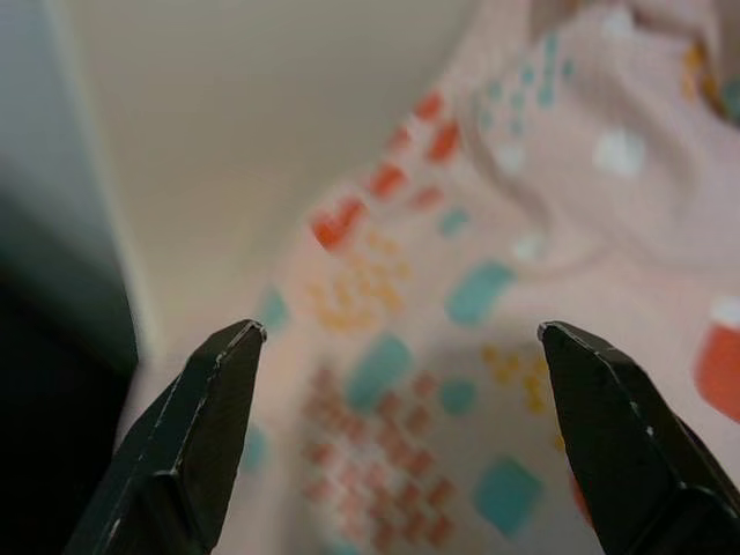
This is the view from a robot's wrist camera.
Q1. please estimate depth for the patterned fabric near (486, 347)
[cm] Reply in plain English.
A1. It's 14.0cm away.

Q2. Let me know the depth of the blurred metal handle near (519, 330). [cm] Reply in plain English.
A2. I don't see any blurred metal handle in this image.

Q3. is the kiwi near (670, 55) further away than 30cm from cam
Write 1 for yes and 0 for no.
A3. I can't find the kiwi in this picture.

